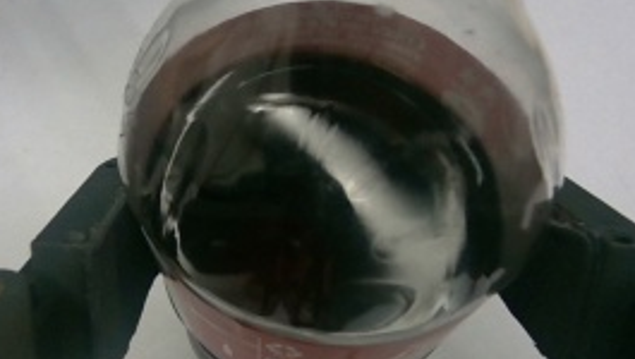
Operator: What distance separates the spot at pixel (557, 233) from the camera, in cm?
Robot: 8.4 cm, roughly.
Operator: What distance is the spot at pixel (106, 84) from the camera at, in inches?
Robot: Looks like 9.6 in.
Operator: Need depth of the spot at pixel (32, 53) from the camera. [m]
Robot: Approximately 0.249 m.
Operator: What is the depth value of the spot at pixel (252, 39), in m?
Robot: Around 0.070 m.
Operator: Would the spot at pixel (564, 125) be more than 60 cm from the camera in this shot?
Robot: No
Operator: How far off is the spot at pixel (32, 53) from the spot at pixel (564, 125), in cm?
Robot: About 26.4 cm.
